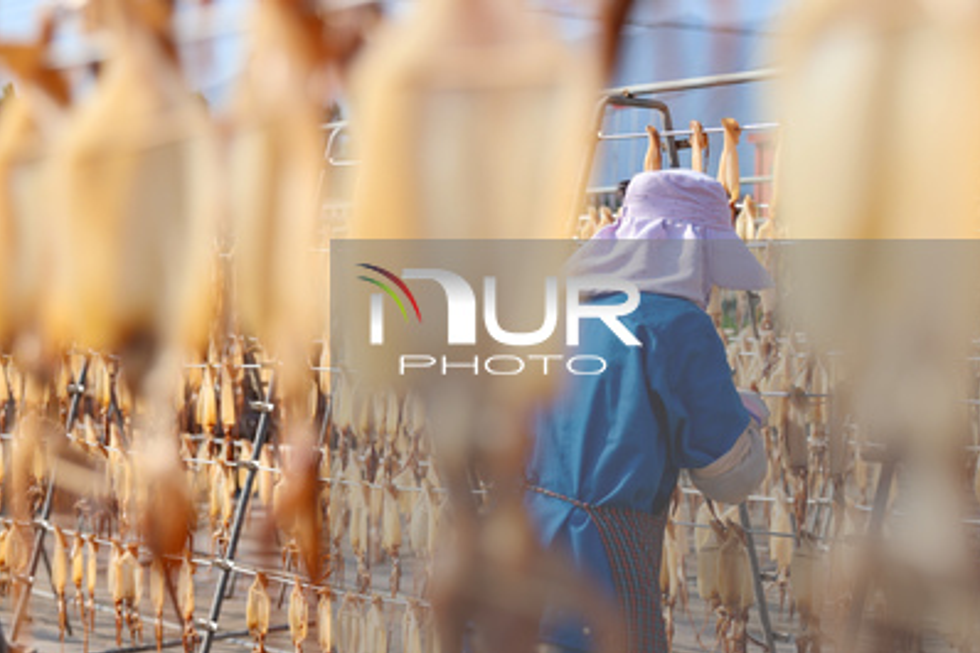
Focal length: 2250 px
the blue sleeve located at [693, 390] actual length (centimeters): 25.5
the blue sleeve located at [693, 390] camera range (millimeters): 3798
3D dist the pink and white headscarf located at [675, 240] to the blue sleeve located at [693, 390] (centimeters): 25.9
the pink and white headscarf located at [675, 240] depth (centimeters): 382.7
